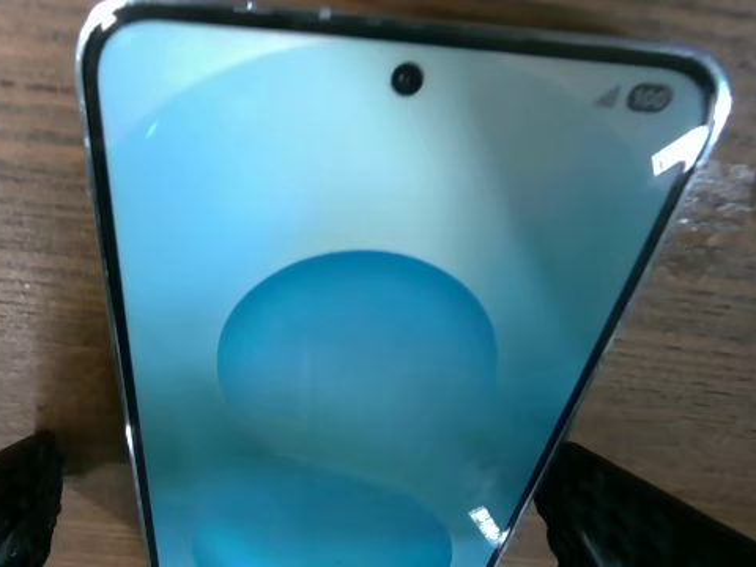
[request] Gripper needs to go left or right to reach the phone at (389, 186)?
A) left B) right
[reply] B) right
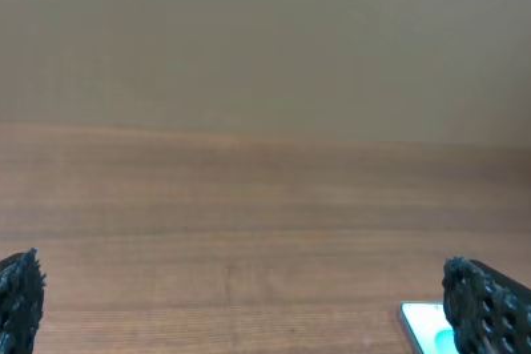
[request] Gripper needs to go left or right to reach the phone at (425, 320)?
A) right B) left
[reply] A) right
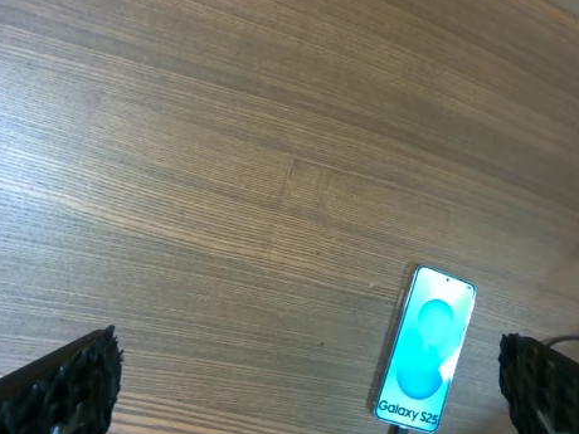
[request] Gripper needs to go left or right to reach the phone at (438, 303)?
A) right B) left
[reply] A) right
